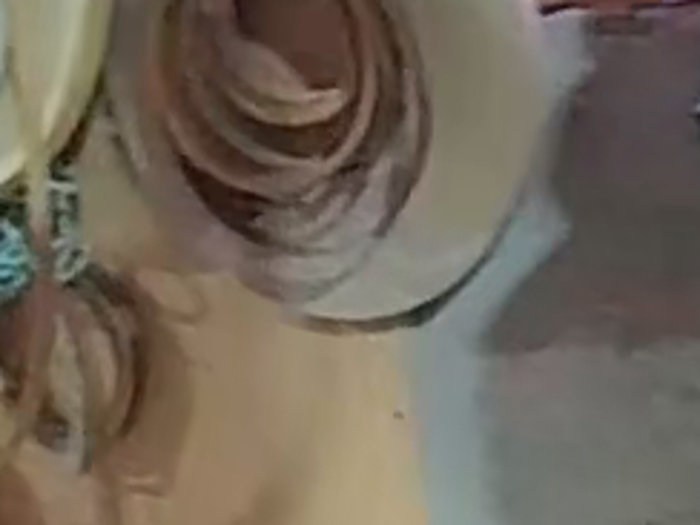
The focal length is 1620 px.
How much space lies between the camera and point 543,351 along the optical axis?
1102mm

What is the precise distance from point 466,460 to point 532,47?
30.4 centimetres

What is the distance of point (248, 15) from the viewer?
104.6cm

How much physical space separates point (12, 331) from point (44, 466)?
0.19 m

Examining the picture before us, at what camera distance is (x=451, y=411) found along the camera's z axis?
111.9 cm

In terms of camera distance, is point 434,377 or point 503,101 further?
point 434,377

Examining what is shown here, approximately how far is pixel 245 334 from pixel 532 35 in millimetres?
347

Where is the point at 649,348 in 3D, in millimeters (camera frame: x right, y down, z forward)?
(190, 54, 1064)

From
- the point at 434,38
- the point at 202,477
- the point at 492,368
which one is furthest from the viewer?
the point at 202,477

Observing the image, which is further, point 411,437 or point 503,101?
point 411,437

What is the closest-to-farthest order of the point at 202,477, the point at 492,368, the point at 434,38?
the point at 434,38, the point at 492,368, the point at 202,477

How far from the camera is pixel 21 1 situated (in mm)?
1094

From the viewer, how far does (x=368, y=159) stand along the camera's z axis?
1038mm

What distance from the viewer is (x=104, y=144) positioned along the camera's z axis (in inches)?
46.27

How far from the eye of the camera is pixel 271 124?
1062 mm

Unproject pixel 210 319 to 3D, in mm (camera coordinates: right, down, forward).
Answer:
(-104, 43, 1207)

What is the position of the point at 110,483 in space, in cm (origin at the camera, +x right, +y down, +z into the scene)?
(-18.6, 17.1, 125.5)

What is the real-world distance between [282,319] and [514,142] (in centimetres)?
24.4

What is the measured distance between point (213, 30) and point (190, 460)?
0.36 metres

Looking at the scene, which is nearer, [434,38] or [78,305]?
[434,38]

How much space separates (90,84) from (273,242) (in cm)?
17.3

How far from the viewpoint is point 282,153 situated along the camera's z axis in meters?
1.07

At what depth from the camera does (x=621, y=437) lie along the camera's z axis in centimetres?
107.7
